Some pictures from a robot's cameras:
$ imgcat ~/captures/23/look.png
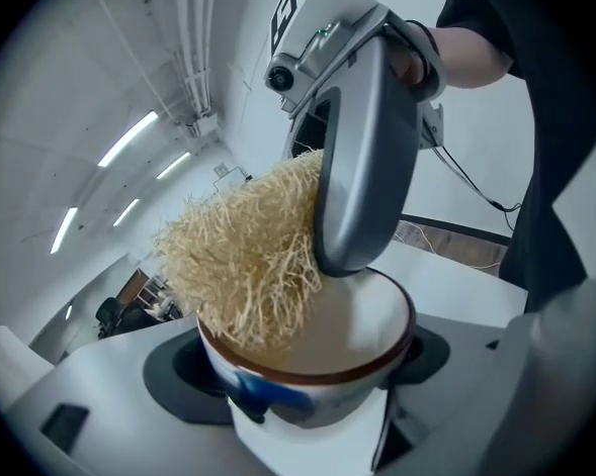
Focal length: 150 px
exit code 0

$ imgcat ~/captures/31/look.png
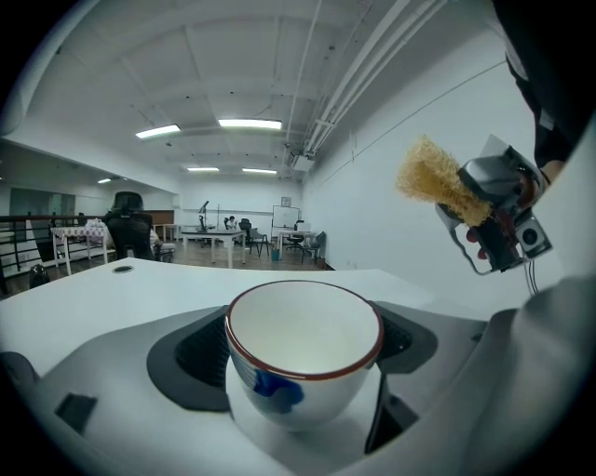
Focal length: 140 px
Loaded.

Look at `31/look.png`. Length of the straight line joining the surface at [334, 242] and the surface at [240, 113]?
approximately 3.86 metres
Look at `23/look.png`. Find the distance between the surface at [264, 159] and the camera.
approximately 3.15 metres
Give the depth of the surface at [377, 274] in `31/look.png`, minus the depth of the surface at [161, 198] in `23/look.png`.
-3.93 metres
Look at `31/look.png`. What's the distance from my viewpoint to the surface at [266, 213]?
approximately 5.78 metres
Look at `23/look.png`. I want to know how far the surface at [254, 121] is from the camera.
approximately 2.27 metres
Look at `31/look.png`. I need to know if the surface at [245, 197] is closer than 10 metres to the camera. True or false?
true
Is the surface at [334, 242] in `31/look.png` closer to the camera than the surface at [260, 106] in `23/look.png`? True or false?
false
